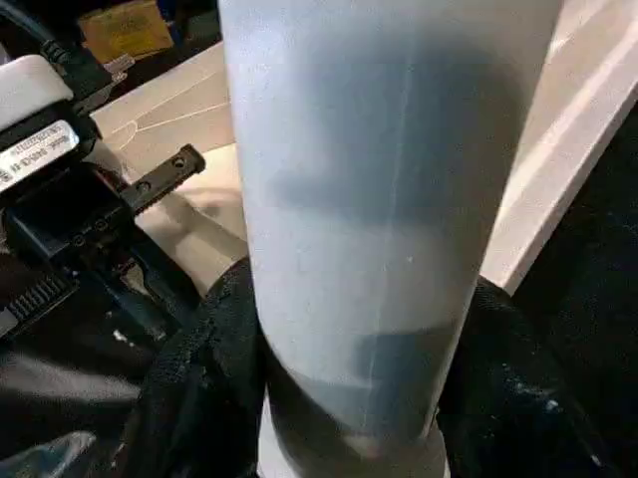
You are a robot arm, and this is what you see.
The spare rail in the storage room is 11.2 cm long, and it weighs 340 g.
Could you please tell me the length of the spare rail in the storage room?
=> 11.2 cm
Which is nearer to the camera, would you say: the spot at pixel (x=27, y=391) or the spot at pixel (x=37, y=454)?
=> the spot at pixel (x=37, y=454)
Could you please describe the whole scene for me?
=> A large, smooth, whitish cylindrical object fills the middle of the view, with dark gripper parts on either side of its lower end. Behind it are pale, flat-sided pieces, and at the left there is a black device with a white label. The rest of the background is mostly dark, with a yellowish-brown item near the top left.
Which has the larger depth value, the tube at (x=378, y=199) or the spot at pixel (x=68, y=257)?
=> the spot at pixel (x=68, y=257)
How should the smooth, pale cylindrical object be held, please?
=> Firmly but gently, from both sides.
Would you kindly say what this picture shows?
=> It shows a close-up of a pale, smooth, tube-like object between dark gripper parts, with a black labelled device to the left and pale pieces behind.
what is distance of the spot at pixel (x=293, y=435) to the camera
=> 7.9 cm
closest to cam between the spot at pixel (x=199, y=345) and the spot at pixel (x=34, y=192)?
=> the spot at pixel (x=199, y=345)
